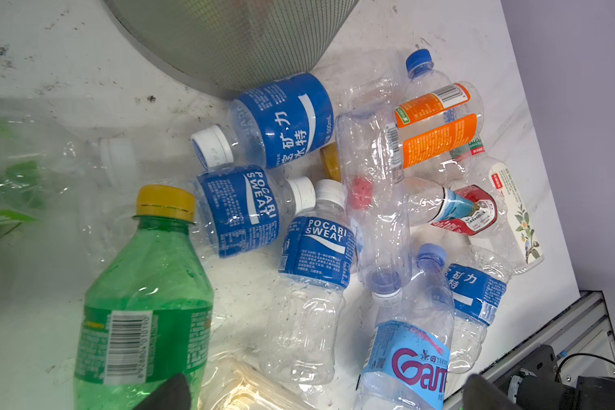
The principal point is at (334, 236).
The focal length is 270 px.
Determine the vector, in inches, from the camera's origin to the light blue label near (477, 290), with components along x forward, y left, z up. -> [11.5, -6.2, -2.2]
Express the location of the green soda bottle relative to the camera as a 3D vector in inches, with the axes being x forward, y left, z up. -> [5.3, 3.5, -1.2]
